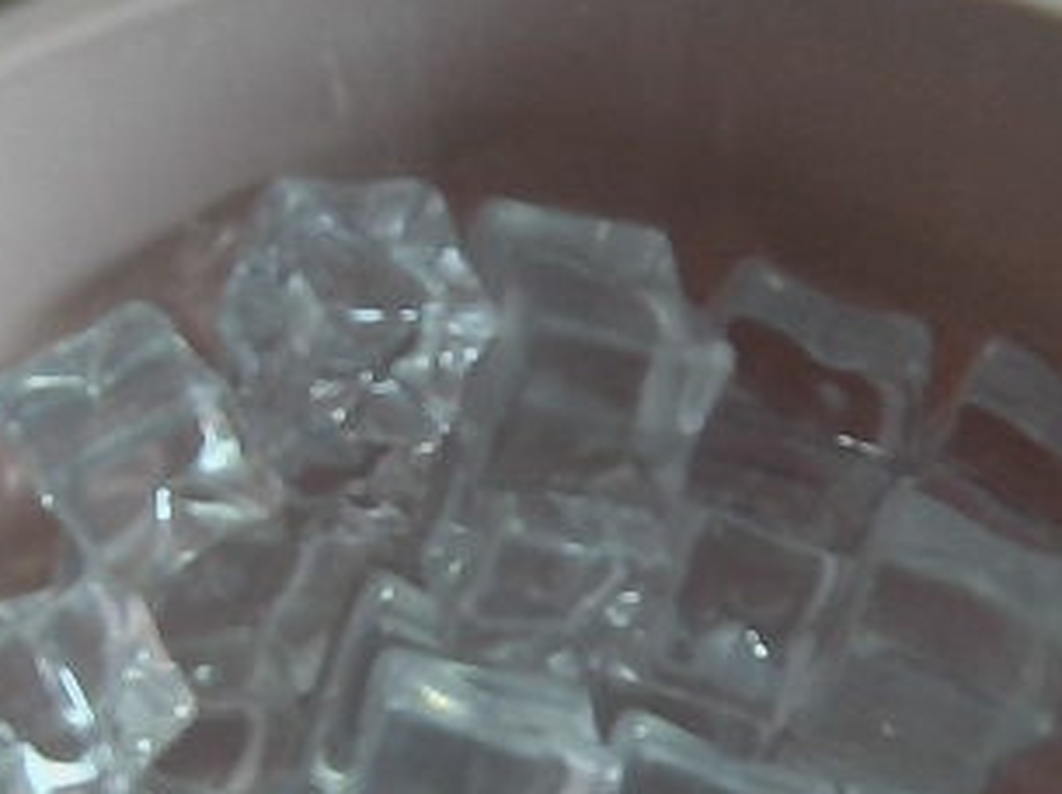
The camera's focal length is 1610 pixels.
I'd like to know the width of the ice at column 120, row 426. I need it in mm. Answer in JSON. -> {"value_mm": 20}
